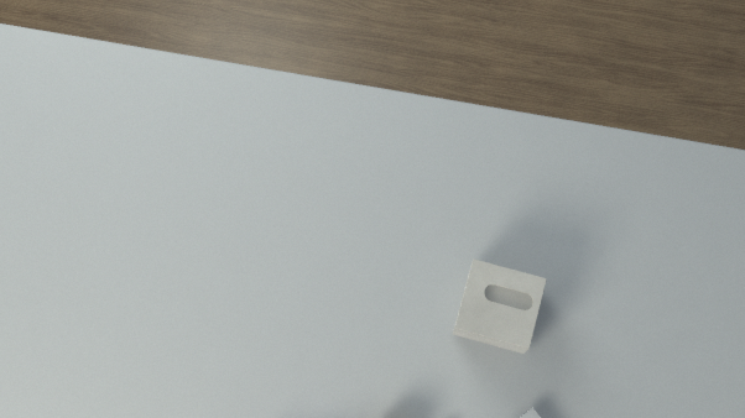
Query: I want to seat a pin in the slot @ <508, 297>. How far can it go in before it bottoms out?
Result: 6 mm
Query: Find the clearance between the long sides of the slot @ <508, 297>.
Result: 20 mm
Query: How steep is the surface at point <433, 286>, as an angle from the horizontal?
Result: 0 degrees
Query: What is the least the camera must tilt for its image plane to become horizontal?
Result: 14 degrees
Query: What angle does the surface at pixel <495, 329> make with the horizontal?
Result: 0 degrees
